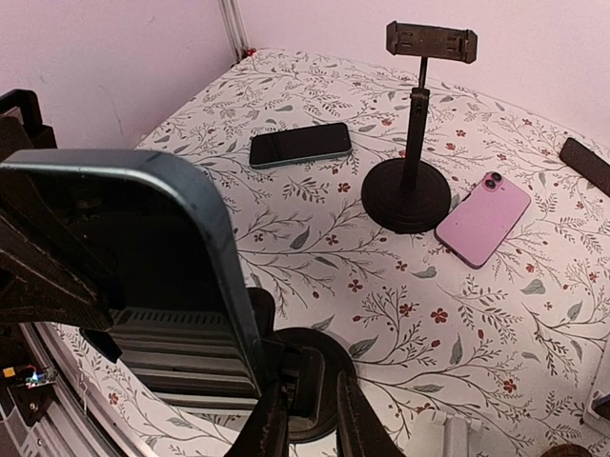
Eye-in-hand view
Do you think the spot at (559,391) or the spot at (482,118) is closer to the camera?
Answer:
The spot at (559,391)
Between the spot at (252,396) and the spot at (534,16), which is further from where the shot was taken?
Answer:
The spot at (534,16)
Give me the depth of the spot at (474,227). Use inches. Round it.
Answer:
13 in
camera to the spot at (176,322) distance pls
Use inches. Round it.
Answer:
3 in
Depth to the spot at (528,445), please. Use inches. Round it.
Answer:
8 in
